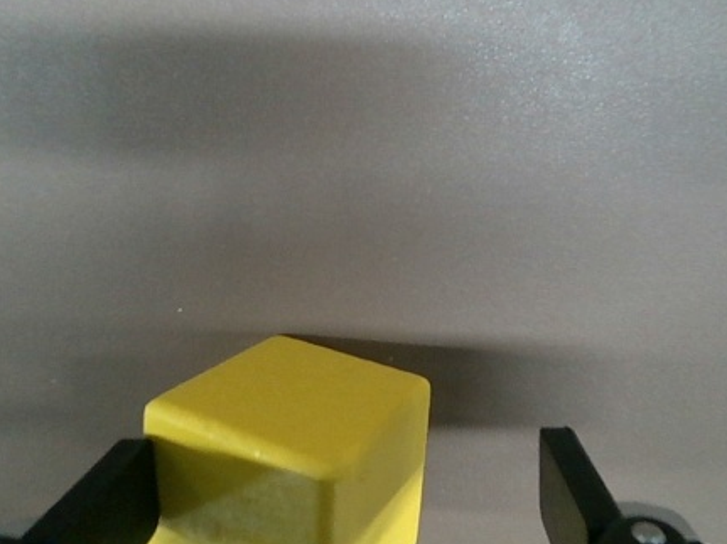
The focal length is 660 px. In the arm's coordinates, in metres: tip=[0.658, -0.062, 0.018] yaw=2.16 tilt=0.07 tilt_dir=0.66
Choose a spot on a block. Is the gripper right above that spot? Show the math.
Block: at (290, 482)
Going straight down, the gripper lands at: (349, 443)
Offset right in the image ≈ -0.009 m
Offset up in the image ≈ 0.012 m (measured in the arm's xy plane; from this camera angle, the point appears below the landing spot)
Image right, in the arm's axes = (cos(yaw), sin(yaw)) = (cos(2.16), sin(2.16)) = (-0.556, 0.831)
Image up, in the arm's axes = (-sin(yaw), cos(yaw)) = (-0.831, -0.556)
Move = offset right × image right + offset up × image up = -0.009 × (-0.556, 0.831) + 0.012 × (-0.831, -0.556) = (-0.005, -0.014) m
Goal = tip + move = (0.658, -0.062) + (-0.005, -0.014) = (0.653, -0.076) m
Distance to move = √((-0.005)² + (-0.014)²) = 0.015 m
Lined up (within 0.02 m)? 0.015 < 0.02, so yes
